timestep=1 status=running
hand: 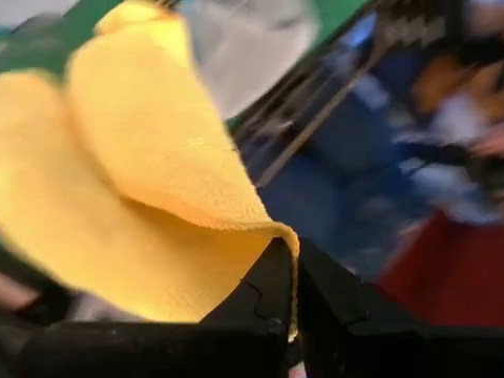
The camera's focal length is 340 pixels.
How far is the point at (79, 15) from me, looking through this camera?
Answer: ~0.363 m
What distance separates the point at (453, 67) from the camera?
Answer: ~0.785 m
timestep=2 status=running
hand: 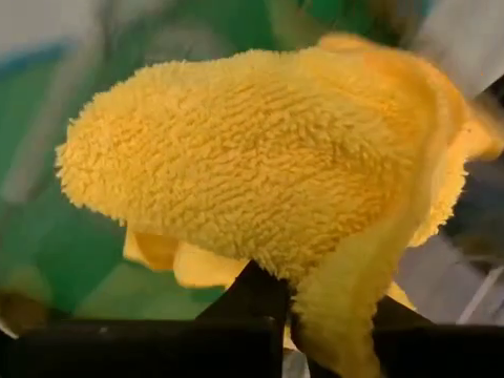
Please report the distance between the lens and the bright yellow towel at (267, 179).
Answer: ~0.082 m
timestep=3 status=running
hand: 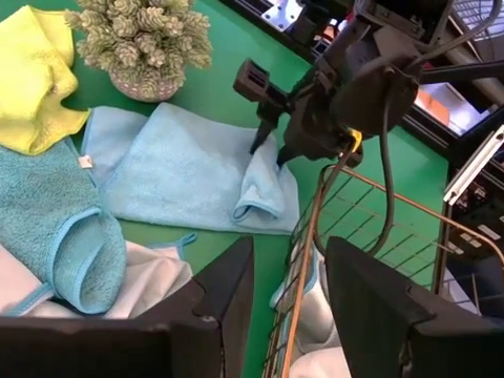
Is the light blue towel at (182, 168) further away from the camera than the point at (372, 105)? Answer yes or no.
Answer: yes
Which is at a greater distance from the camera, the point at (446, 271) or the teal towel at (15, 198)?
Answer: the point at (446, 271)
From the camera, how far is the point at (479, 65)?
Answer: ~0.531 m
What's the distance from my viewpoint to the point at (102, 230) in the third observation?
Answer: ~0.294 m
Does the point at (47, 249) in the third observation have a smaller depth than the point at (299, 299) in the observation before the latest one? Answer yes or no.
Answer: no
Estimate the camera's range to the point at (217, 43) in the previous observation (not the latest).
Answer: ~0.225 m
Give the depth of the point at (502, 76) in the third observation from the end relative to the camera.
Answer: ~0.718 m
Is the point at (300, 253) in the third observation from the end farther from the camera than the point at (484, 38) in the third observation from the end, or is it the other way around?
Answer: the point at (484, 38) in the third observation from the end
